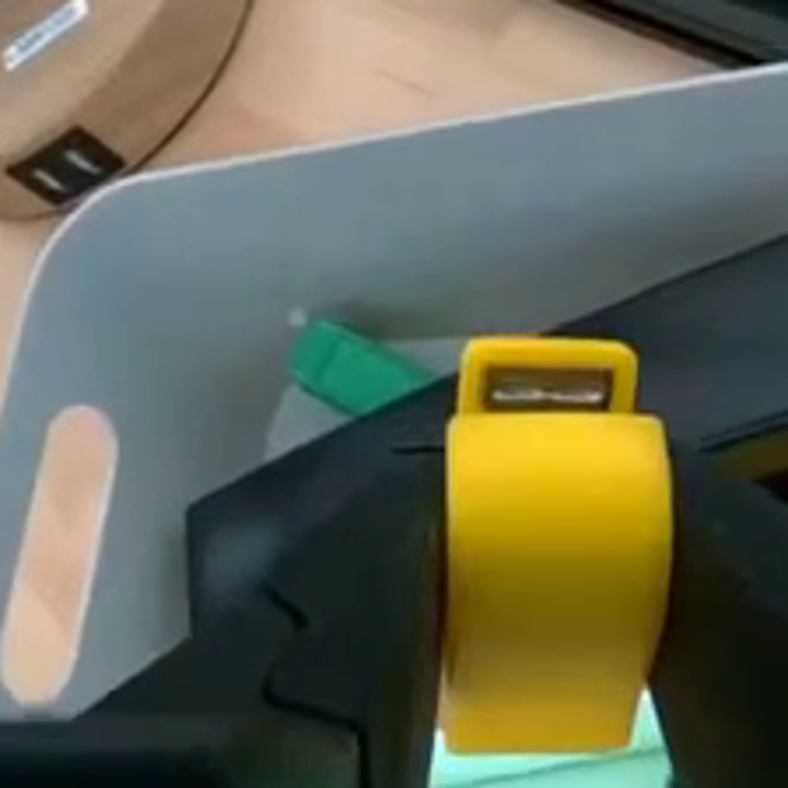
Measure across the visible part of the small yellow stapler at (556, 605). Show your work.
Real size ≈ 3.7 cm
Edge pixels: (553, 749), (563, 340)
Apparent size = sqrt((563 - 553)^2 + (749 - 340)^2) = 409 px
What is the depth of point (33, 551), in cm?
31.0
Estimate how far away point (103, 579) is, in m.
0.23
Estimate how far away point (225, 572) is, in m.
0.22
